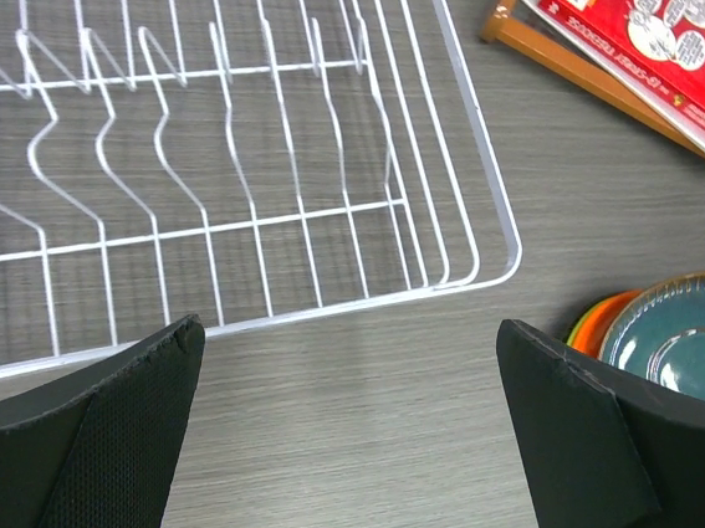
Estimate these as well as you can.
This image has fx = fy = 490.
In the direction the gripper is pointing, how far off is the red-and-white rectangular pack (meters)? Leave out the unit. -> 0.337
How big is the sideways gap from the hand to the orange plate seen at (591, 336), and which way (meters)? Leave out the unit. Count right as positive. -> +0.158
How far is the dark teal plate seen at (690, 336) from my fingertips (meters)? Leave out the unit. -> 0.281
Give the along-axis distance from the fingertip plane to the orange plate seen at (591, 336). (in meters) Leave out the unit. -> 0.096
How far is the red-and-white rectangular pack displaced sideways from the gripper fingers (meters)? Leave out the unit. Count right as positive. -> +0.264
